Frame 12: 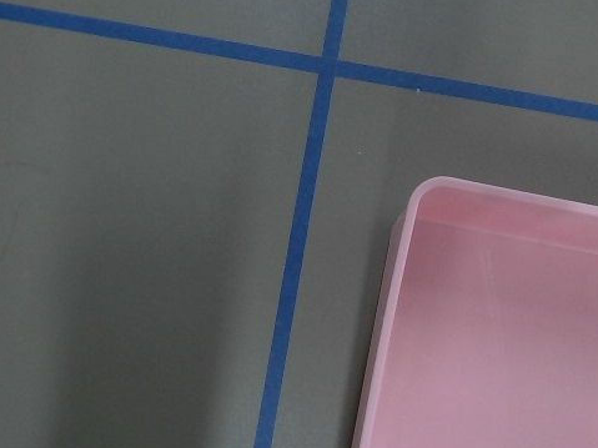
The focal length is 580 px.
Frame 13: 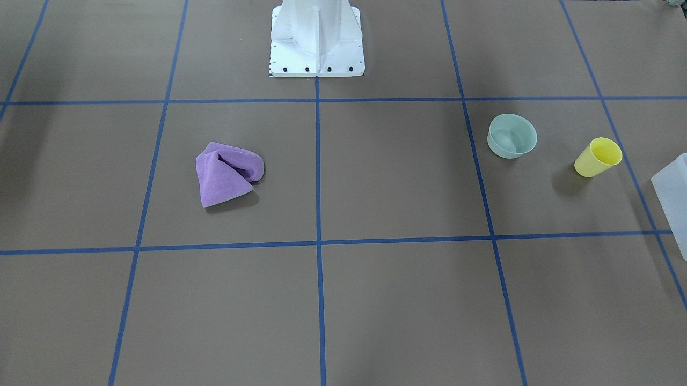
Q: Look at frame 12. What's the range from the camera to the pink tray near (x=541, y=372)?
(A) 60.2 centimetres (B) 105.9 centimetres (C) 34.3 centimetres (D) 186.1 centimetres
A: C
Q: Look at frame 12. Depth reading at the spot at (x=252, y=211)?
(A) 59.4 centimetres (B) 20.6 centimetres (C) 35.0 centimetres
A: C
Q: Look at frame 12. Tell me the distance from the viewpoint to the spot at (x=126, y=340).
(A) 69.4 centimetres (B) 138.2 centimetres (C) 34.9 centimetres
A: C
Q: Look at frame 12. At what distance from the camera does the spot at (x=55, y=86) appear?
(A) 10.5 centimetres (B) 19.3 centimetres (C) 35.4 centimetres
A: C
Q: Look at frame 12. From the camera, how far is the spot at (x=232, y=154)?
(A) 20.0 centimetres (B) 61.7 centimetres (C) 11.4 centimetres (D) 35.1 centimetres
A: D
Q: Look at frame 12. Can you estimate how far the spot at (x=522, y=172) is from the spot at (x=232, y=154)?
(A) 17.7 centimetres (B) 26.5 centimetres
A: A
